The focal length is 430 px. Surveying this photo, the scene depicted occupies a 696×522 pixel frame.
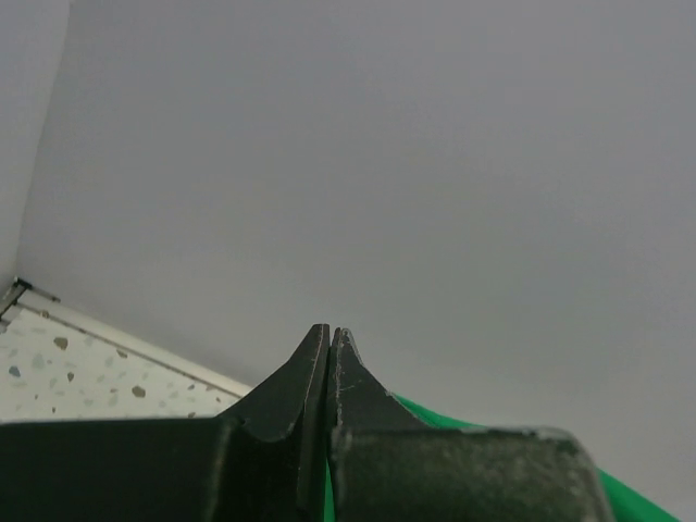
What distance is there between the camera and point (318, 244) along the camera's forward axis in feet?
1.552

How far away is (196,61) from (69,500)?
1.294ft

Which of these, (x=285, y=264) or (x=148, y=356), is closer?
(x=285, y=264)

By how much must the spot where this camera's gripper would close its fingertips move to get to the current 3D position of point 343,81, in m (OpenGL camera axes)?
(-0.002, 0.179, -0.207)

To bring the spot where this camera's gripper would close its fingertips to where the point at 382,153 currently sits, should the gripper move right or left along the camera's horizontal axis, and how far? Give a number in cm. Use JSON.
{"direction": "right", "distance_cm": 3.3}

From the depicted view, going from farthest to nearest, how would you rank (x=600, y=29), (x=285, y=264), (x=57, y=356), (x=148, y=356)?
(x=148, y=356), (x=57, y=356), (x=285, y=264), (x=600, y=29)

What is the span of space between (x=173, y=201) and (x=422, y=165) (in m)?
0.266

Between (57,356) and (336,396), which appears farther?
(57,356)

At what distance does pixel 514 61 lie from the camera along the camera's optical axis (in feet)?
1.093

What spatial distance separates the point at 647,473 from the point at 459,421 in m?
0.382

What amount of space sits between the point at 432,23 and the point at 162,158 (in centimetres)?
28.1

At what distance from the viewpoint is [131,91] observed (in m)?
0.379

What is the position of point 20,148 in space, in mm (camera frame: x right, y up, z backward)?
(-319, 110, -399)

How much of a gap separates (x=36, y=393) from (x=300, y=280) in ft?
1.119

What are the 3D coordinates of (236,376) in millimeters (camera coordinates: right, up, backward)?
(-185, -175, -660)

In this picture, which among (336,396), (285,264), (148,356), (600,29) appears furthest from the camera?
(148,356)

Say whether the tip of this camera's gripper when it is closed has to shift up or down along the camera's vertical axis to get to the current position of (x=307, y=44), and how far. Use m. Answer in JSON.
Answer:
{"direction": "up", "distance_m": 0.202}

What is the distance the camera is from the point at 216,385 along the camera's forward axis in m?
0.637

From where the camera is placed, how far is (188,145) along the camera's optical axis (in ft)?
1.340

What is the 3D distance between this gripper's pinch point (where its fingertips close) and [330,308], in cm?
39.4

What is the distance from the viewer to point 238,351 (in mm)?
619

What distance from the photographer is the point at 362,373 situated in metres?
0.098

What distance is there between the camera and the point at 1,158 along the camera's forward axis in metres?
0.381

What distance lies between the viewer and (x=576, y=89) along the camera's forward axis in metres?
0.342

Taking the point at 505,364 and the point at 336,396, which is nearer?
the point at 336,396

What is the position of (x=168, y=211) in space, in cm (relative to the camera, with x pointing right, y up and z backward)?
(-20.6, 5.8, -46.4)

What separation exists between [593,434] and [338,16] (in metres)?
0.713
